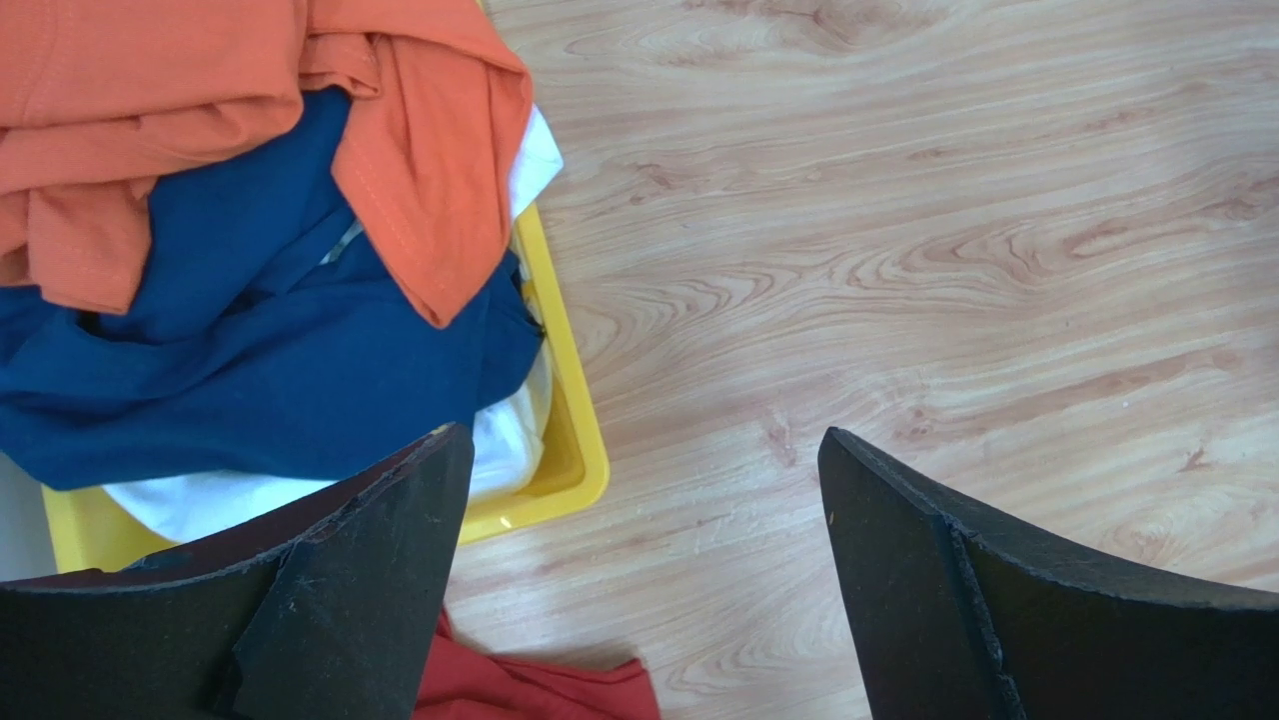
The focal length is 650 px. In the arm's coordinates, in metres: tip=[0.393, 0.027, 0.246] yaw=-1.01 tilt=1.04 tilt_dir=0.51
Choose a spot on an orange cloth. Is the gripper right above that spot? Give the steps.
Orange cloth: pixel (153, 86)
Where the gripper would land: (611, 464)
Error right in the image ≈ -0.178 m
Error up in the image ≈ 0.133 m
Image right, in the arm's axes = (cos(yaw), sin(yaw)) = (cos(-1.01), sin(-1.01)) = (0.532, -0.847)
Image up, in the arm's axes = (-sin(yaw), cos(yaw)) = (0.847, 0.532)
Move = error right * image right + error up * image up = -0.178 * (0.532, -0.847) + 0.133 * (0.847, 0.532) = (0.018, 0.222) m
Goal = tip + move = (0.393, 0.027) + (0.018, 0.222) = (0.411, 0.249) m
Distance to move = sqrt(0.018^2 + 0.222^2) = 0.223 m
Lined up (within 0.02 m)? 0.223 >= 0.02, so no
